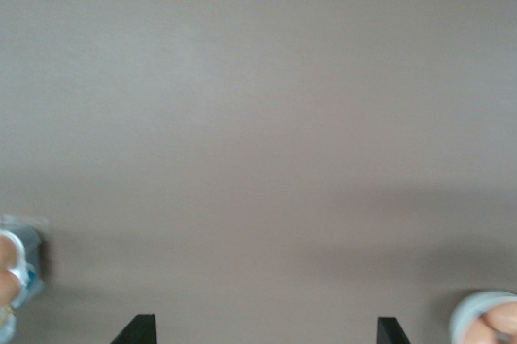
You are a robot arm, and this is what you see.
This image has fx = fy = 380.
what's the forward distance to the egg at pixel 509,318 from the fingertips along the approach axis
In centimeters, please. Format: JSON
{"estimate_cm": 23.1}
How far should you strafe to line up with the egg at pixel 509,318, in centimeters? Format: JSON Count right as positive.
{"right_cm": 24.8}
